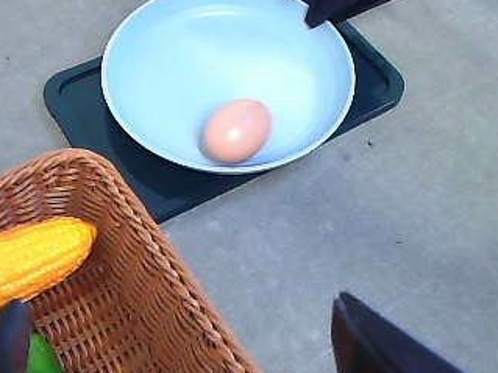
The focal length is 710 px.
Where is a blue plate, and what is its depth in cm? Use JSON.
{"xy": [208, 44], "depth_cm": 62.2}
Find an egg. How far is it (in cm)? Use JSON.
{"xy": [236, 130], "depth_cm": 53.1}
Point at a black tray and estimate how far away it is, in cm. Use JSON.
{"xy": [169, 188], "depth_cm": 53.1}
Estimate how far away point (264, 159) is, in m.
0.544
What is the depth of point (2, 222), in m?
0.473
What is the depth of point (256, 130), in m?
0.536
